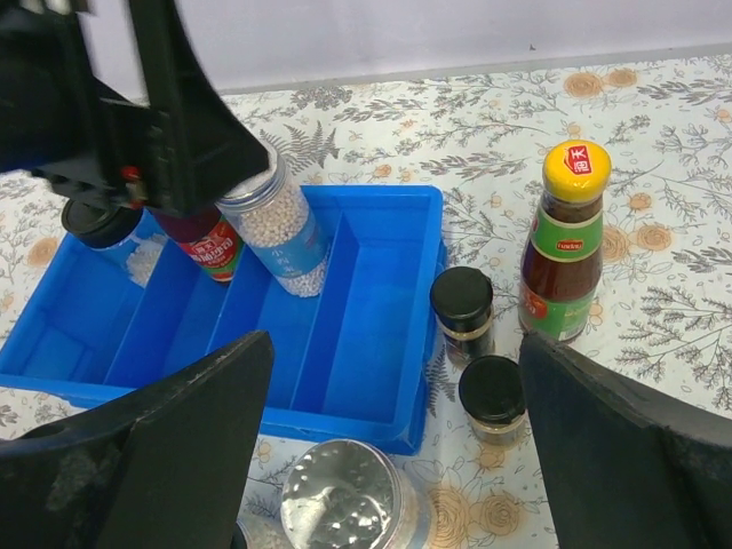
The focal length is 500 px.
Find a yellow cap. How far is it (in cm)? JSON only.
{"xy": [578, 159], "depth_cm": 24.9}
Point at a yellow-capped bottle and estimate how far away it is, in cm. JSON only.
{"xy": [561, 254], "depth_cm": 29.0}
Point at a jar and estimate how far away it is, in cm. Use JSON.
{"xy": [264, 206], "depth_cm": 34.6}
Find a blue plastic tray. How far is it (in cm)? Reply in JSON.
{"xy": [106, 334], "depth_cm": 49.0}
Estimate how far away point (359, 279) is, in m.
0.461
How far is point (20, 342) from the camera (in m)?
0.406
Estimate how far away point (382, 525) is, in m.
0.225
